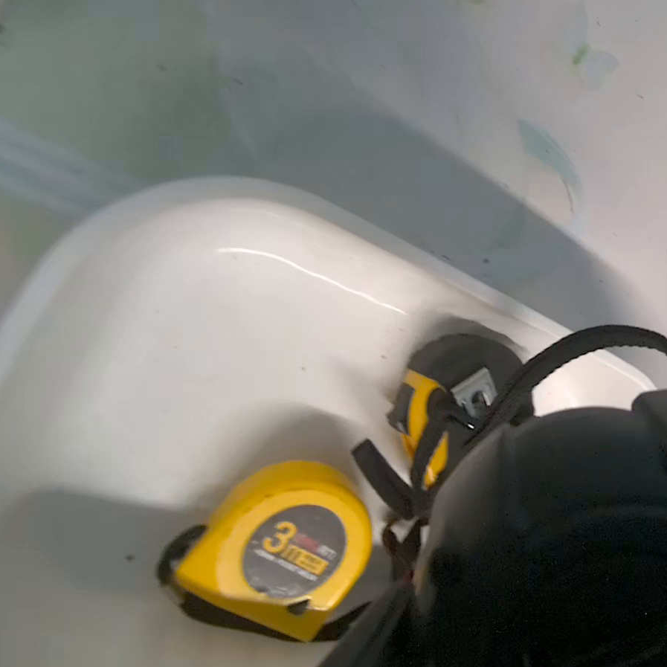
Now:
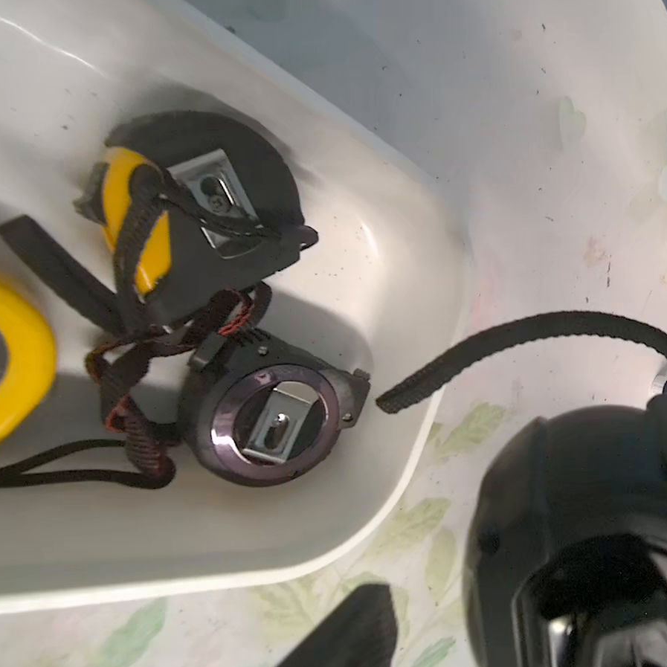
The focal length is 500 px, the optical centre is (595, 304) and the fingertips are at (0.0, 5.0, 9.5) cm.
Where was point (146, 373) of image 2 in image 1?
[420, 543]
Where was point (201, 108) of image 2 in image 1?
[466, 328]
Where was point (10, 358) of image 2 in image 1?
[346, 545]
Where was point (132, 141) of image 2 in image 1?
[430, 371]
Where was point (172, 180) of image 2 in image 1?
[454, 399]
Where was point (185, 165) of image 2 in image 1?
[462, 384]
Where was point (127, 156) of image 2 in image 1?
[426, 382]
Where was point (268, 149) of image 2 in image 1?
[512, 357]
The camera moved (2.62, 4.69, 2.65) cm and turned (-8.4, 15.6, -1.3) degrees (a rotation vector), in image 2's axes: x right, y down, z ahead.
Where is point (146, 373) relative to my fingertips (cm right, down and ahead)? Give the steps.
In image 1: (420, 543)
Lens distortion: small
Without the rotation = (420, 543) rotated by (8.4, -15.6, 1.3) degrees = (258, 479)
Parallax in x = 258 - 146 = 112 px
Pixels from centre = 258 - 595 = -337 px
Depth = (focal length * move right - pixels from centre * move ahead) / parallax = (500 * 2.62 - (-337) * 2.65) / 112 = (1310 - (-893.05)) / 112 = 2203.05 / 112 = 19.7 cm
Right of the camera ≈ -17.7 cm
Down from the camera ≈ 2.5 cm
Offset = (right, down, depth) - fingertips = (-17.7, 2.5, 19.7) - (0.0, 5.0, 9.5) = (-17.7, -2.5, 10.2) cm
Would the fingertips close on that exact spot? no
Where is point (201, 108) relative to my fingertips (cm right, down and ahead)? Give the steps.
In image 1: (466, 328)
Lens distortion: small, but non-square pixels can throw off triangulation
Estimated depth ≈ 19.8 cm
Right of the camera ≈ -15.6 cm
Down from the camera ≈ -7.3 cm
Offset = (right, down, depth) - fingertips = (-15.6, -7.3, 19.8) - (0.0, 5.0, 9.5) = (-15.6, -12.3, 10.3) cm
Would the fingertips close on that exact spot? no
